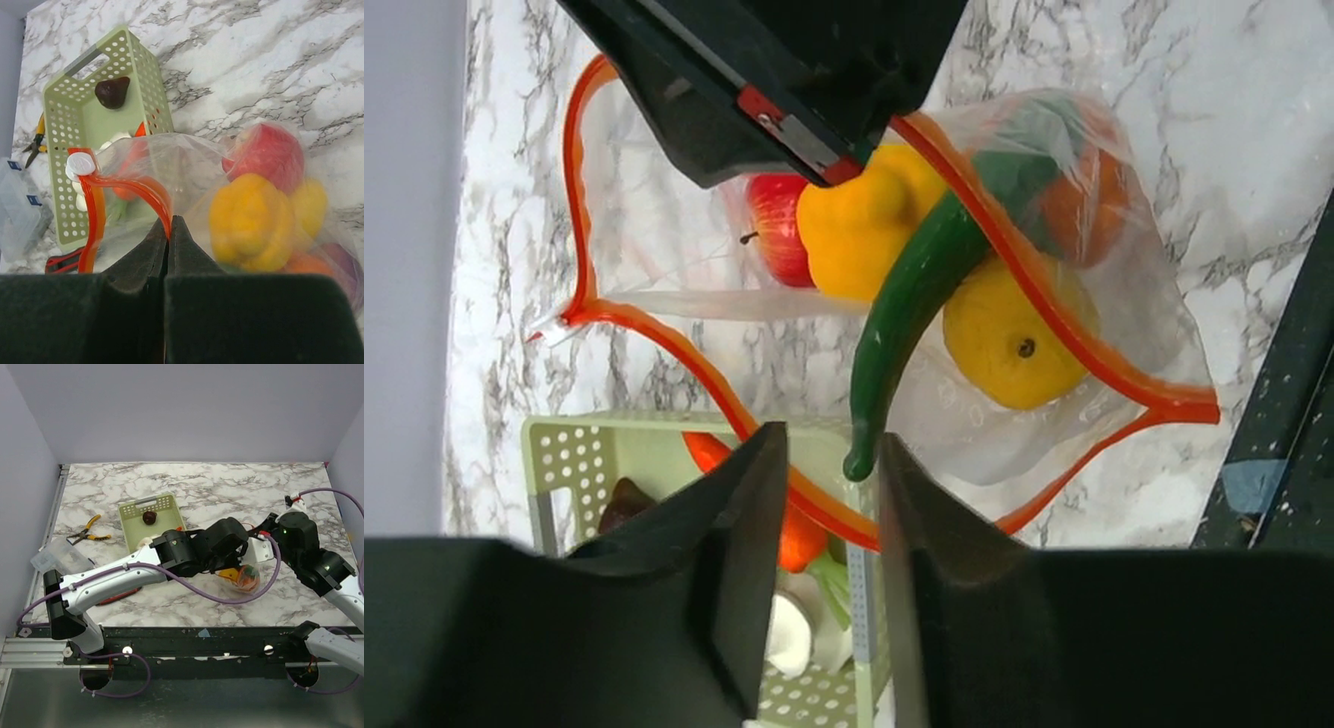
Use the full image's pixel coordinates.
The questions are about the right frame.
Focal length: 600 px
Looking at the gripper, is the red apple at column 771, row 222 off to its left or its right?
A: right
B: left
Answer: B: left
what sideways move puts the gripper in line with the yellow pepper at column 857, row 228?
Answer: right: 0.3 inches
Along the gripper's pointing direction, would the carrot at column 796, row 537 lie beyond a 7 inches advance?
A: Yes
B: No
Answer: B: No
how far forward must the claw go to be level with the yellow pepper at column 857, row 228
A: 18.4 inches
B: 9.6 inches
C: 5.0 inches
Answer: C: 5.0 inches
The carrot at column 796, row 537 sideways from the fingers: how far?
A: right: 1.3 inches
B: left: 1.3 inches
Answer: B: left: 1.3 inches
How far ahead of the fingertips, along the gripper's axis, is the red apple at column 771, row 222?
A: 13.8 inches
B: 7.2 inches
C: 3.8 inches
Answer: B: 7.2 inches
